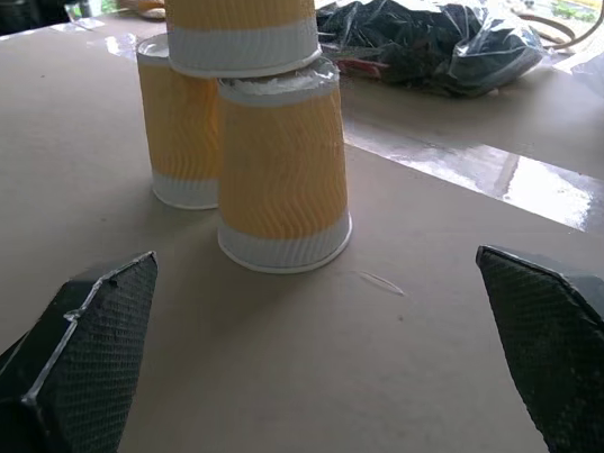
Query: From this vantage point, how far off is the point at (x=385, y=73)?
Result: The point at (x=385, y=73) sits about 38.2 cm away.
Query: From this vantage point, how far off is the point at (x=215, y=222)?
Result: The point at (x=215, y=222) sits about 24.8 cm away.
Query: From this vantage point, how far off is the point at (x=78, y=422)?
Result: The point at (x=78, y=422) sits about 6.3 cm away.
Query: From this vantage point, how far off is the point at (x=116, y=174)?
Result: The point at (x=116, y=174) sits about 29.3 cm away.
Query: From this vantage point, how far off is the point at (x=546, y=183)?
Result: The point at (x=546, y=183) sits about 27.0 cm away.
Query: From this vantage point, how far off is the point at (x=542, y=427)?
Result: The point at (x=542, y=427) sits about 8.0 cm away.
